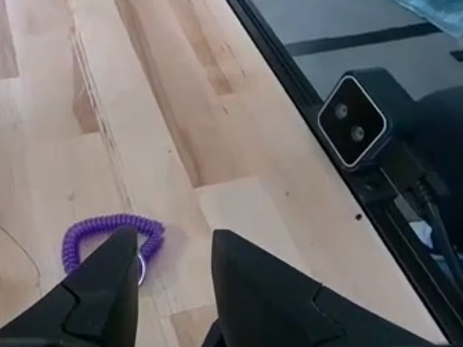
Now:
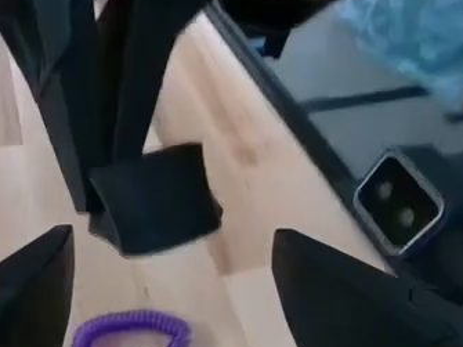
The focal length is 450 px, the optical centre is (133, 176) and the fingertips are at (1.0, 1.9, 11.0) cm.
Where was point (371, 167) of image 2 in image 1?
[332, 90]
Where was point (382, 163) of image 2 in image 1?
[341, 85]
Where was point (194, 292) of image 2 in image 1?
[170, 201]
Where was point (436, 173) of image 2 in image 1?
[384, 93]
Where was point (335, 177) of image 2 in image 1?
[305, 104]
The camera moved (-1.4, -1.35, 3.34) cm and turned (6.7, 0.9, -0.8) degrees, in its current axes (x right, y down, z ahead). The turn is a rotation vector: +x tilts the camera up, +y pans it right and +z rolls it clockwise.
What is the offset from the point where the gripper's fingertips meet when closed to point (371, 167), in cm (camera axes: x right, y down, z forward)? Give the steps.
In image 1: (332, 90)
Lens distortion: small
Without the rotation = (332, 90) rotated by (-6.7, -0.9, 0.8) degrees = (322, 147)
Parallax in x = 322 - 371 = -49 px
Pixels from centre = 322 - 133 = 189 px
Depth = (focal length × move right - pixels from centre × move ahead) / parallax = (450 × (-1.4) - 189 × 3.34) / (-49) = (-630 - 631.26) / (-49) = -1261.26 / (-49) = 25.7 cm
Right of the camera = (x - centre x) × depth / focal length = (371 - 133) × 25.7 / 450 = 13.6 cm
Down from the camera = (y - centre y) × depth / focal length = (167 - 176) × 25.7 / 450 = -0.5 cm
Offset = (right, down, depth) - fingertips = (13.6, -0.5, 25.7) - (1.0, 1.9, 11.0) = (12.6, -2.4, 14.7) cm
Would the fingertips close on that exact spot? no
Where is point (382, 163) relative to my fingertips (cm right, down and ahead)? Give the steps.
In image 1: (341, 85)
Lens distortion: small
Without the rotation = (341, 85) rotated by (-6.7, -0.9, 0.8) degrees = (330, 142)
Parallax in x = 330 - 382 = -52 px
Pixels from centre = 330 - 133 = 197 px
Depth = (focal length × move right - pixels from centre × move ahead) / parallax = (450 × (-1.4) - 197 × 3.34) / (-52) = (-630 - 657.98) / (-52) = -1287.98 / (-52) = 24.8 cm
Right of the camera ≈ 13.9 cm
Down from the camera ≈ -0.7 cm
Offset = (right, down, depth) - fingertips = (13.9, -0.7, 24.8) - (1.0, 1.9, 11.0) = (12.9, -2.6, 13.8) cm
Would the fingertips close on that exact spot? no
